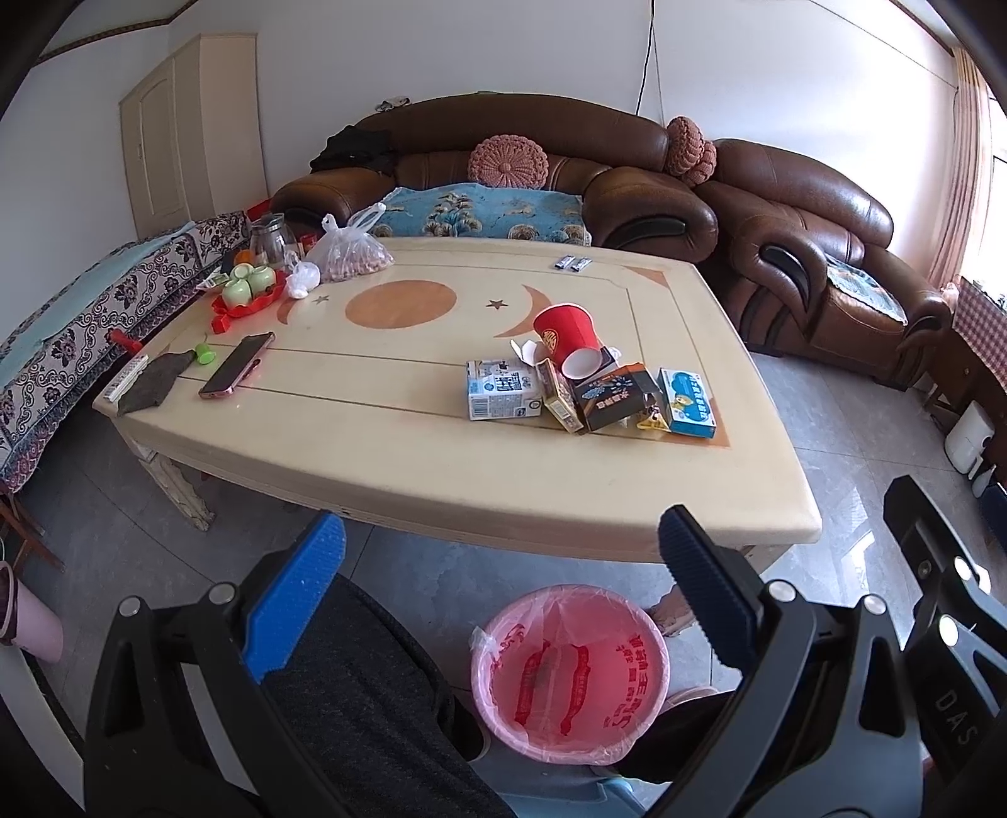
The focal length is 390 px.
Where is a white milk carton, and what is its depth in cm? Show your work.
Location: (503, 390)
Edges: (466, 390), (540, 386)
Apparent span = √((540 - 466)² + (390 - 386)²) = 74 px
Real span ≈ 8.3 cm
Depth = focal length · real span / apparent span = 390 · 8.3 / 74 = 43.7 cm
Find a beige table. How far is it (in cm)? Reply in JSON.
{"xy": [390, 453], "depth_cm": 41.8}
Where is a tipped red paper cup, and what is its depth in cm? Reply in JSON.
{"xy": [566, 336], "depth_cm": 45.3}
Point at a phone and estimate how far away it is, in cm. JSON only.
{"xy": [236, 365], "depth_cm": 51.6}
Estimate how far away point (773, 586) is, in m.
0.066
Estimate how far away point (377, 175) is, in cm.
157.7
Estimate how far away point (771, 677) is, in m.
0.043
